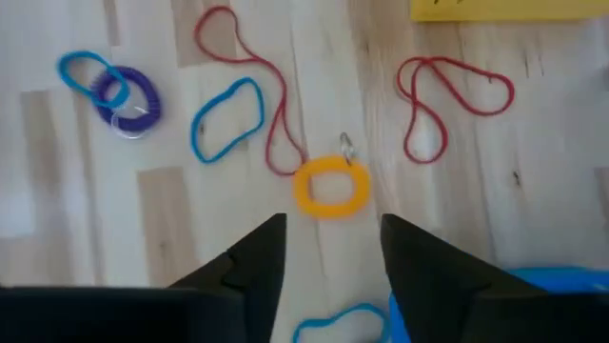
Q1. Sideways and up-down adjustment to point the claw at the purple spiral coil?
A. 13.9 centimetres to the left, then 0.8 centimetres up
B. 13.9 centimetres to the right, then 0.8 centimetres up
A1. A. 13.9 centimetres to the left, then 0.8 centimetres up

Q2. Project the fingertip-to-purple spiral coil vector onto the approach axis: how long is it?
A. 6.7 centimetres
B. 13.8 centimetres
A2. B. 13.8 centimetres

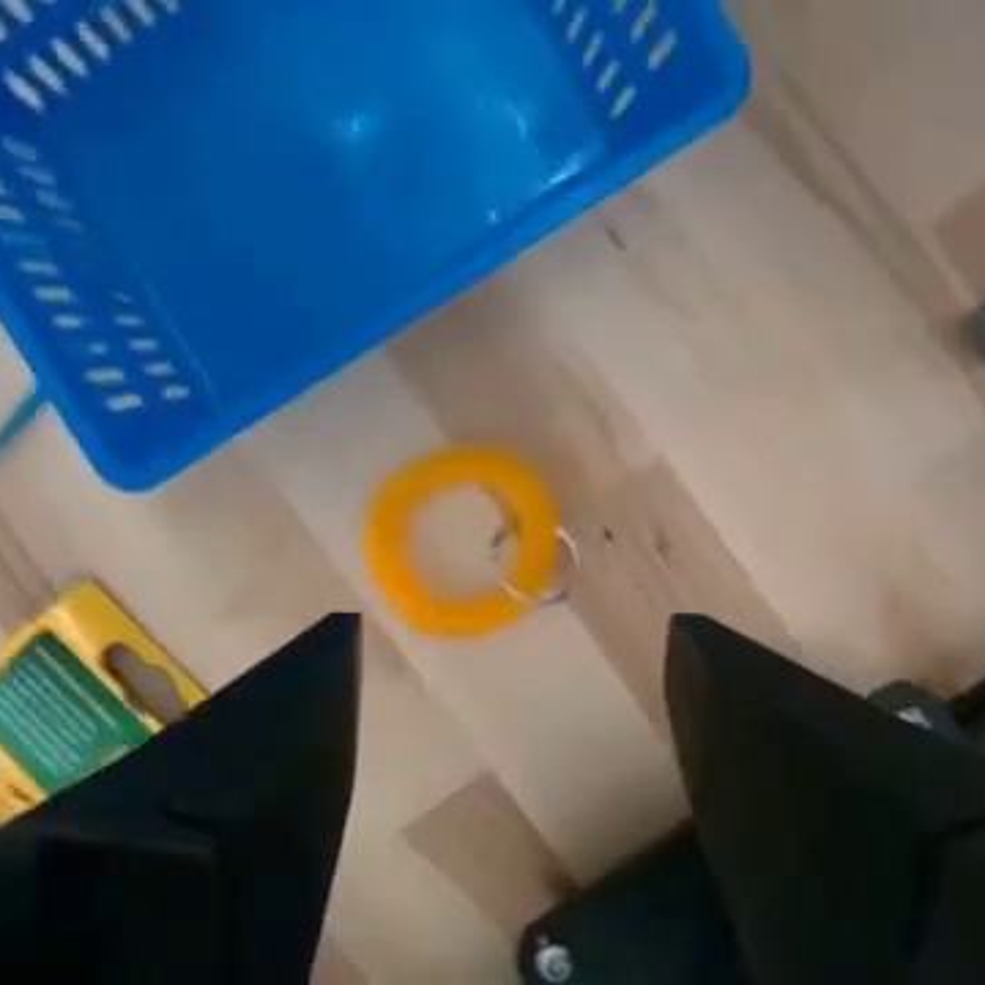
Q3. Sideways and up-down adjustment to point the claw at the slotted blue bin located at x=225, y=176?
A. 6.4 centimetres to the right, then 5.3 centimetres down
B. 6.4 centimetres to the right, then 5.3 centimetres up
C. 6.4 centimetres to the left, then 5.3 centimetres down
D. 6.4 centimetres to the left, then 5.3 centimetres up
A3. D. 6.4 centimetres to the left, then 5.3 centimetres up

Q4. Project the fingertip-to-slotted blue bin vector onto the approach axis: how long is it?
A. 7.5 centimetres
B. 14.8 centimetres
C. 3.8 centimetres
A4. B. 14.8 centimetres

